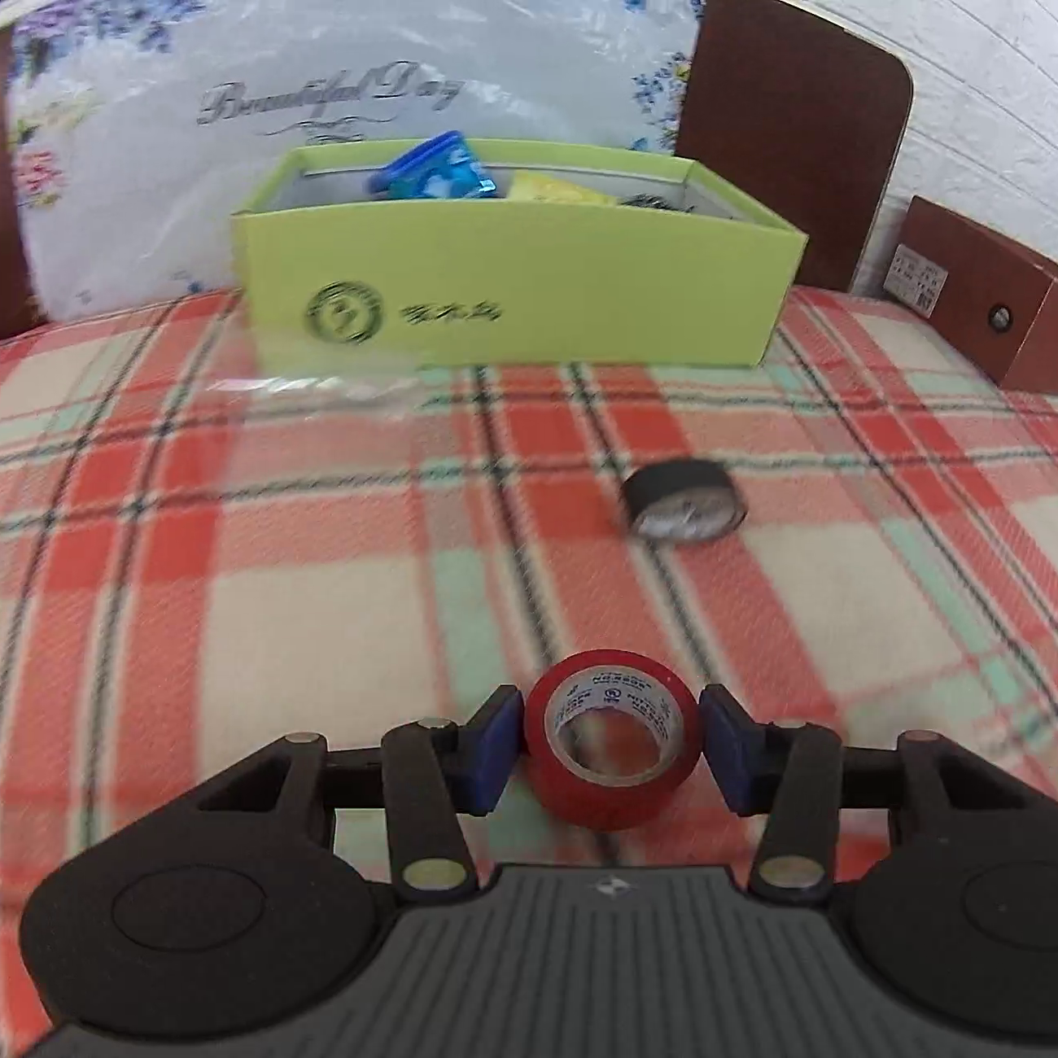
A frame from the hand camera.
If you stood in front of the camera facing into its lens, which hand would be on the side of the brown box @ column 1018, row 313: right or left?
Left
Which of the image's two halves, right or left, should you print if you want the part of the brown box @ column 1018, row 313 in the print?
Right
